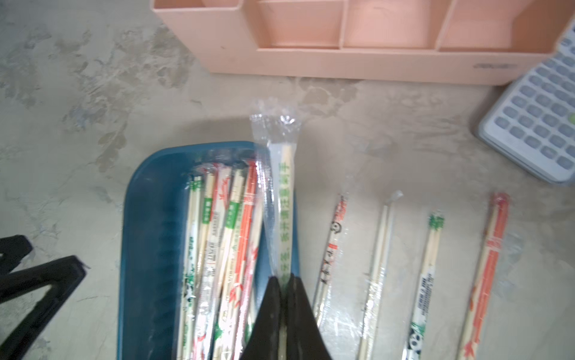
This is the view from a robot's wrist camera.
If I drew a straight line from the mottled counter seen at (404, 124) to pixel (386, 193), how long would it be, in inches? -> 3
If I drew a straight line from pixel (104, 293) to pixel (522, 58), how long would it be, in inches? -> 20
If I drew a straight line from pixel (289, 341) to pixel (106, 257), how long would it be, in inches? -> 12
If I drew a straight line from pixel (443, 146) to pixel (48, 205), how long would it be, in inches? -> 21
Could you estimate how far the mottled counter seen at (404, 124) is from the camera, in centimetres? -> 22
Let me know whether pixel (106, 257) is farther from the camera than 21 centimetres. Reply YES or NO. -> YES
